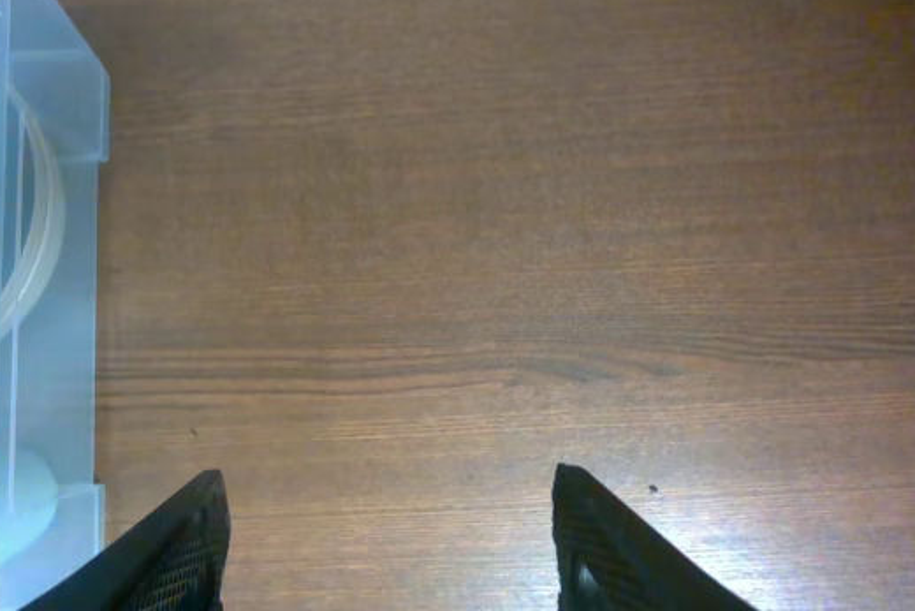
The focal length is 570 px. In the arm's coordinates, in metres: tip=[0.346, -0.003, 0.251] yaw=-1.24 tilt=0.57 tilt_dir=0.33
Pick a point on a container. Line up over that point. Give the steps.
Container: at (39, 80)
Where the gripper would land: (379, 408)
Error right in the image ~ -0.177 m
Error up in the image ~ 0.171 m
Image right, in the arm's axes = (cos(yaw), sin(yaw)) = (cos(-1.24), sin(-1.24)) = (0.325, -0.946)
Image up, in the arm's axes = (-sin(yaw), cos(yaw)) = (0.946, 0.325)
Move = error right * image right + error up * image up = -0.177 * (0.325, -0.946) + 0.171 * (0.946, 0.325) = (0.104, 0.223) m
Goal = tip + move = (0.346, -0.003) + (0.104, 0.223) = (0.450, 0.220) m
Length of the move = sqrt(0.104**2 + 0.223**2) = 0.246 m
Lined up before moving (within 0.02 m)? 0.246 >= 0.02, so no
